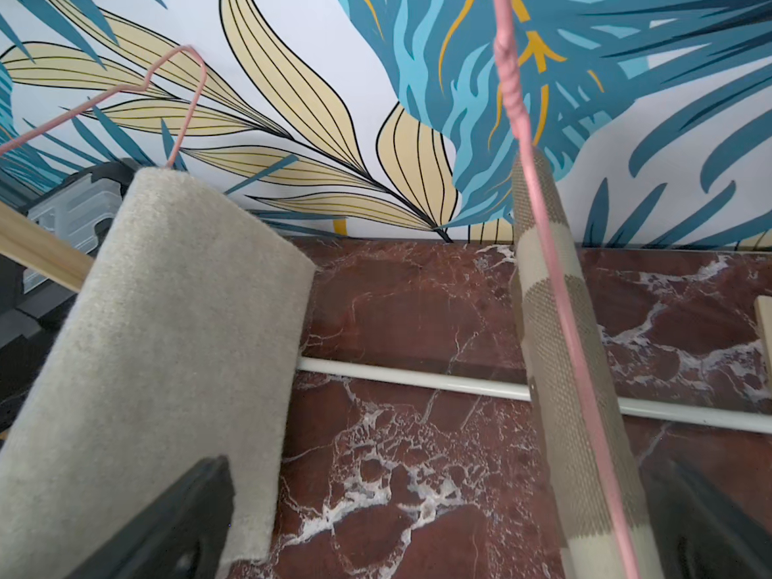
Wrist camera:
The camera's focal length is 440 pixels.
How should I move, left or right, to get my gripper in line with the fabric at (162, 386)?
a) right b) left
b)
Does the TCP fall short of the fabric at (162, 386) after 30 centimetres along its heading?
a) Yes b) No
b)
